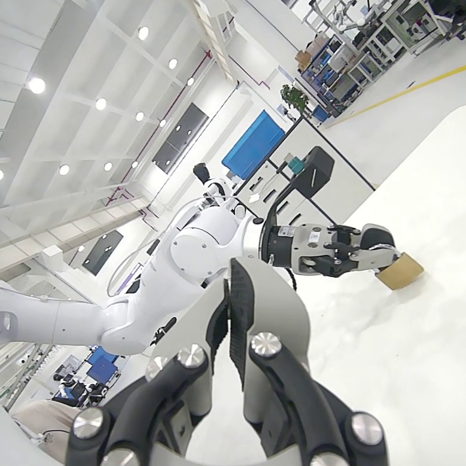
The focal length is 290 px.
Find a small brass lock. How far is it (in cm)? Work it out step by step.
Location: (401, 270)
Edge pixels: (386, 285), (415, 261)
Size in pixels = √((415 − 386)² + (285 − 261)²) = 38 px
Physical size ≈ 4.3 cm
Depth = focal length × physical size ÷ size in pixels = 290 × 4.3 ÷ 38 = 32.8 cm
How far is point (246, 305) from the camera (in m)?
0.105
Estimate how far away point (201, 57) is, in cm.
536.7
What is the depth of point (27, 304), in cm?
50.3
